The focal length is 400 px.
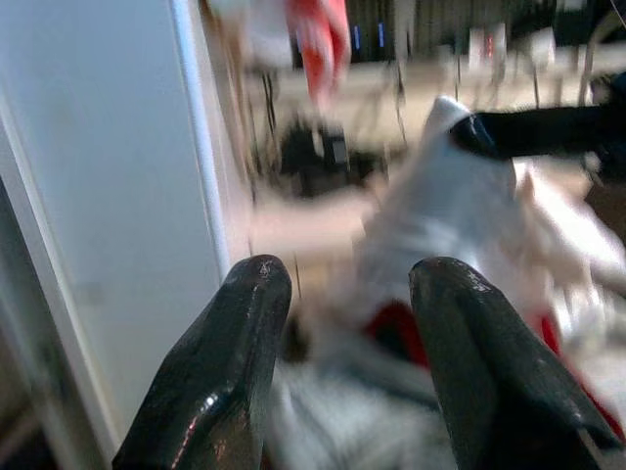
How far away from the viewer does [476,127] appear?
0.218 m

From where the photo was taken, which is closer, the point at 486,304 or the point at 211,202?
the point at 486,304

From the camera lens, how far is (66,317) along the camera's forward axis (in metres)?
0.336

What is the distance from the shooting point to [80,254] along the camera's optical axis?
308 millimetres

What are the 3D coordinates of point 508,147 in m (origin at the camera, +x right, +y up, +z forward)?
(0.103, 0.047, 0.213)

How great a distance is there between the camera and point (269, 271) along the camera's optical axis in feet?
0.287

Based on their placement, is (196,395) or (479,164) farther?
(479,164)

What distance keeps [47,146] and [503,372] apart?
1.041 ft

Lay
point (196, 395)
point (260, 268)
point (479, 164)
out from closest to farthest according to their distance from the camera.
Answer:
point (196, 395), point (260, 268), point (479, 164)

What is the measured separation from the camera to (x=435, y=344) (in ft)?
0.268

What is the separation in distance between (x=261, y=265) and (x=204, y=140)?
223mm

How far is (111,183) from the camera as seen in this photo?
0.950 ft

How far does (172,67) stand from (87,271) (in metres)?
0.173

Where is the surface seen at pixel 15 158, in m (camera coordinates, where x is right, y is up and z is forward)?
(-0.211, 0.053, 0.278)

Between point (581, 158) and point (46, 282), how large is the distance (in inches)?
14.89

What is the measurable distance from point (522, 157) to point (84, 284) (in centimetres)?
32.7

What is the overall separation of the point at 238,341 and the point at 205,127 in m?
0.250

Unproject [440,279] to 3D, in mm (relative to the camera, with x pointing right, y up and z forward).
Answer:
(27, -10, 86)

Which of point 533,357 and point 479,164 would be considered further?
point 479,164

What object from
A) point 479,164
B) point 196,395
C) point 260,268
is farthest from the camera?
point 479,164

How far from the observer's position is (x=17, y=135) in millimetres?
275

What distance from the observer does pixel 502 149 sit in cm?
21.5

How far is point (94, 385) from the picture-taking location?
1.228 ft
